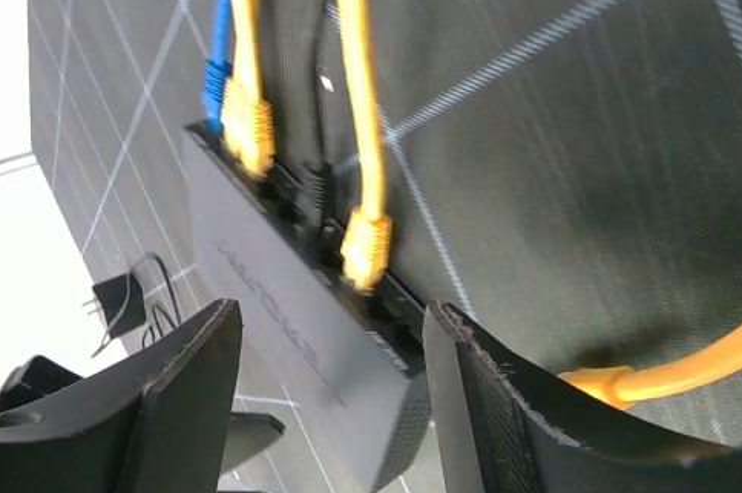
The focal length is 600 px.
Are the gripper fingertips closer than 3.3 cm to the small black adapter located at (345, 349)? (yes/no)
no
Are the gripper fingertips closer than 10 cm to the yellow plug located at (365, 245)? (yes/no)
yes
